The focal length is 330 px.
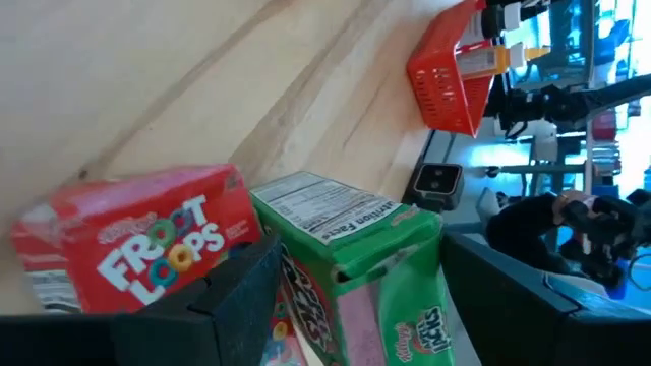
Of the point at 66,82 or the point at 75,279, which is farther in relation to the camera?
the point at 66,82

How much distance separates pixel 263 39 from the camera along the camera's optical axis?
7.85 inches

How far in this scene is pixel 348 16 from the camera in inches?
10.48

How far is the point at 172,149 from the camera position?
0.16m

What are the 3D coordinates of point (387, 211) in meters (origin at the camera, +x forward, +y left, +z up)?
(0.117, -0.021, -0.009)

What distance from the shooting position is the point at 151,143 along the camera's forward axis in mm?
150

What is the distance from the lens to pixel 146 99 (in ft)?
0.49

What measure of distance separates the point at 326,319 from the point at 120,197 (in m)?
0.08

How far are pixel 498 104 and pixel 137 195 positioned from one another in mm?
774

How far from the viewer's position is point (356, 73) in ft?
0.91

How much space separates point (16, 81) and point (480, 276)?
162 mm

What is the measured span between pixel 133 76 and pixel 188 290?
0.12 meters

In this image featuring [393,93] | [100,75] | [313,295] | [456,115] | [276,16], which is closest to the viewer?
[313,295]

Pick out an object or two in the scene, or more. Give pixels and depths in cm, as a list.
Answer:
- green box (355,253): 9.6 cm
- red box (132,249): 11.3 cm

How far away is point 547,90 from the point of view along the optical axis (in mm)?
689

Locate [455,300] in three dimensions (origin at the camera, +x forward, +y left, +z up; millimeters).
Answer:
(96, -37, -33)

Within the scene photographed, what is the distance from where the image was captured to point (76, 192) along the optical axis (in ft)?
0.36

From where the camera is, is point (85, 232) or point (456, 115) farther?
point (456, 115)
